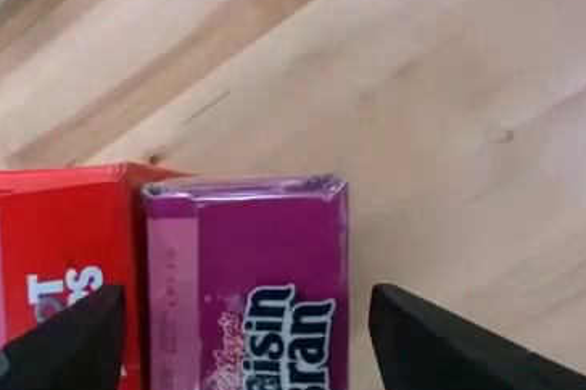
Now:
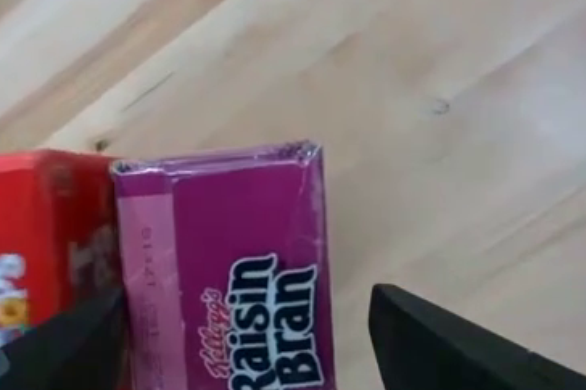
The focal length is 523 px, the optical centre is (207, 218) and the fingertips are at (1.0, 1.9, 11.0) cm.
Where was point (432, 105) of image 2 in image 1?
[495, 133]
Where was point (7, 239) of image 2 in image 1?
[88, 252]
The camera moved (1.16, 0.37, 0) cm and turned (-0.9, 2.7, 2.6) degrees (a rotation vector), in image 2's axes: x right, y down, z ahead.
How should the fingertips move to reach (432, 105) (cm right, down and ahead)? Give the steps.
Same point in image 1: (495, 133)
Lens distortion: small
With the camera's turn undone = (495, 133) rotated by (0.9, -2.7, -2.6) degrees = (460, 115)
Shift in x = 460 - 432 = 28 px
Pixels from centre = 460 - 207 = 253 px
Depth = (focal length * move right - pixels from centre * move ahead) / shift = (523 * 1.16 - 253 * 0) / 28 = (606.68 - 0) / 28 = 606.68 / 28 = 21.7 cm
Right of the camera = (x - centre x) * depth / focal length = (432 - 207) * 21.7 / 523 = 9.3 cm
Down from the camera = (y - centre y) * depth / focal length = (105 - 218) * 21.7 / 523 = -4.7 cm
From the fingertips = (right, down, depth) - fingertips = (9.3, -4.7, 21.7) - (1.0, 1.9, 11.0) = (8.3, -6.6, 10.7) cm
Between the fingers? no
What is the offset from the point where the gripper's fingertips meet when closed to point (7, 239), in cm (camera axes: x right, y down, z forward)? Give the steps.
Same point in image 1: (88, 252)
Lens distortion: small
With the camera's turn undone = (88, 252) rotated by (0.9, -2.7, -2.6) degrees = (63, 250)
Shift in x = 63 - 7 = 56 px
Pixels from centre = 63 - 207 = -144 px
Depth = (focal length * move right - pixels from centre * move ahead) / shift = (523 * 1.16 - (-144) * 0) / 56 = (606.68 - 0) / 56 = 606.68 / 56 = 10.8 cm
Right of the camera = (x - centre x) * depth / focal length = (7 - 207) * 10.8 / 523 = -4.1 cm
Down from the camera = (y - centre y) * depth / focal length = (239 - 218) * 10.8 / 523 = 0.4 cm
From the fingertips = (right, down, depth) - fingertips = (-4.1, 0.4, 10.8) - (1.0, 1.9, 11.0) = (-5.1, -1.5, -0.2) cm
Between the fingers? no
